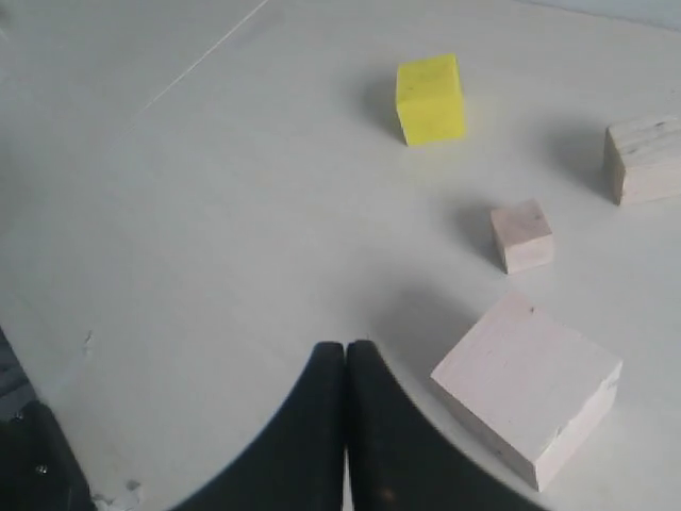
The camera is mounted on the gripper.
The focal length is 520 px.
> Given the smallest pale cube located at (521, 237) and the large pale wooden cube located at (527, 389), return the one closer to the camera.
large pale wooden cube
> What's the as-the-crow-flies distance from the yellow cube located at (431, 98) to the smallest pale cube located at (521, 237) (cm)?
18.1
> Does the camera see the plywood cube located at (644, 160) from a shorter distance than the spot at pixel (259, 155)? Return a boolean.
True
> Give me the depth of the spot at pixel (404, 163). Give it in cm.
56.2
> I need the actual distance from the spot at pixel (259, 155) to the spot at pixel (439, 236), not the on-screen one. Give it in cm.
27.0
> what depth is the yellow cube located at (431, 98) at
Give it in cm.
52.2
